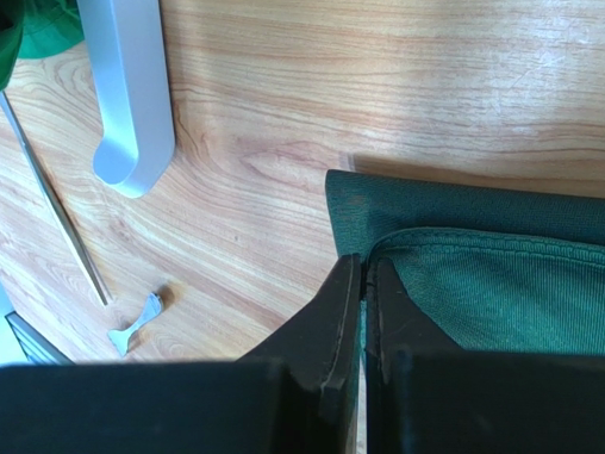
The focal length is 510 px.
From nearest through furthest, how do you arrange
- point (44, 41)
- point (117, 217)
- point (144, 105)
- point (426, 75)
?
1. point (426, 75)
2. point (144, 105)
3. point (44, 41)
4. point (117, 217)

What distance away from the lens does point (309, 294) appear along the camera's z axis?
0.235m

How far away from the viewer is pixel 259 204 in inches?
8.96

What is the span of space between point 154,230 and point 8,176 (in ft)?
0.751

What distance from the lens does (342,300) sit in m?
0.104

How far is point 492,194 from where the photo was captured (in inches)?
5.51

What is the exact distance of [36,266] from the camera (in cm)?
55.6

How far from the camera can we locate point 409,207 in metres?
0.160

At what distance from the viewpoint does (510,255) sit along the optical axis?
0.140m

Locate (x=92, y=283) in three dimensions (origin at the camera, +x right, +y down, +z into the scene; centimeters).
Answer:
(-16.3, 4.3, 42.6)

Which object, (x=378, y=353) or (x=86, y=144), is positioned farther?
(x=86, y=144)

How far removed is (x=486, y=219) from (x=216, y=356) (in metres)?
0.243

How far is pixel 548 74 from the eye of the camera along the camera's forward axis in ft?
0.381

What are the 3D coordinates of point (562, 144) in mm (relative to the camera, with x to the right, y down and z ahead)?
(66, -21, 122)

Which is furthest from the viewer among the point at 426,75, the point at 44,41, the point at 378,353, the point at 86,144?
the point at 86,144

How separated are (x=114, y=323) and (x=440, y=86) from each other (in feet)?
1.307

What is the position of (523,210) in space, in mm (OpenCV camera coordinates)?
(60, -4, 134)

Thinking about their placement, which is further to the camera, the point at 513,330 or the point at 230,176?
the point at 230,176

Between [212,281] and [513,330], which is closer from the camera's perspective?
[513,330]

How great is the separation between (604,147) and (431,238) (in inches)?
2.22

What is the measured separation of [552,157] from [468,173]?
0.083 feet

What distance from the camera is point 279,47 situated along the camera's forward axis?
0.572 ft

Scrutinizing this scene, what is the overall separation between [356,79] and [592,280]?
3.53 inches
